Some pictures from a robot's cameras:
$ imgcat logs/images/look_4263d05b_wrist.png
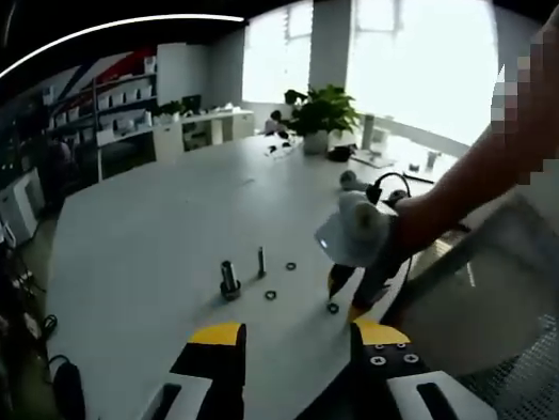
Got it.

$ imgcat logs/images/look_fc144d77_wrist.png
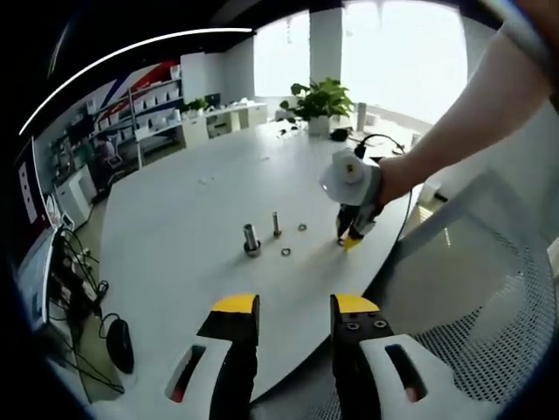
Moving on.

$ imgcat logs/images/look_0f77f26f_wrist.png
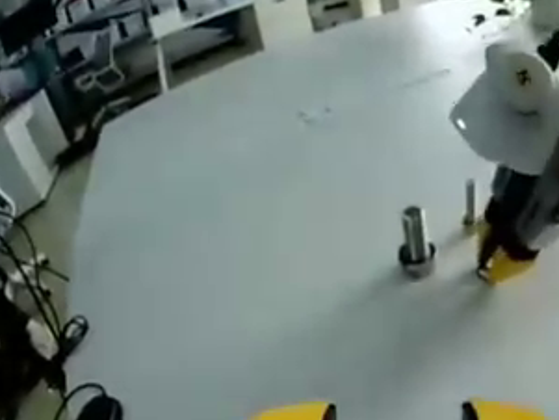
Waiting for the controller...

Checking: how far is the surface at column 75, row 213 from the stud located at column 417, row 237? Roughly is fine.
~2.88 m

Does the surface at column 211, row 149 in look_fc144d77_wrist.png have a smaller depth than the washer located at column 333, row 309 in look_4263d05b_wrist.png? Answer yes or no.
no

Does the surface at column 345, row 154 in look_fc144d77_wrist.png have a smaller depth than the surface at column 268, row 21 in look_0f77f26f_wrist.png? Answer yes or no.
yes

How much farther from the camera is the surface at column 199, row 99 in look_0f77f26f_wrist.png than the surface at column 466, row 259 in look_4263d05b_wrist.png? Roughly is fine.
0.72 m

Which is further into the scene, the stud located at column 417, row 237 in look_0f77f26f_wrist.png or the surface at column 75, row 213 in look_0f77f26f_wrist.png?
the surface at column 75, row 213 in look_0f77f26f_wrist.png

